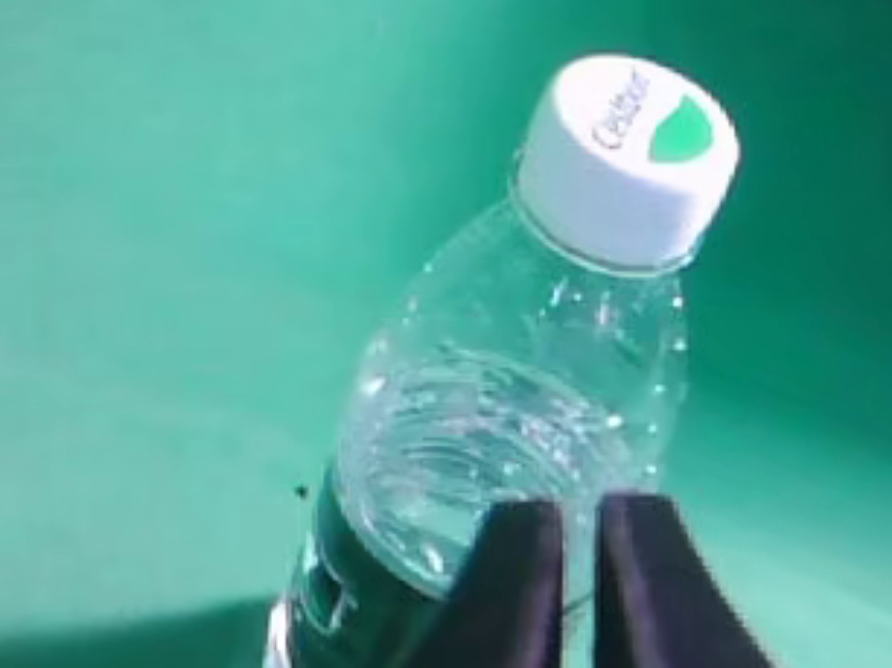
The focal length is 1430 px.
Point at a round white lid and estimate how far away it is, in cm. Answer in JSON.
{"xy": [631, 147], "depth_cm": 21.6}
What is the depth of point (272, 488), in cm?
37.7
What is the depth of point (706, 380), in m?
0.456
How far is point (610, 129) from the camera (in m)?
0.217
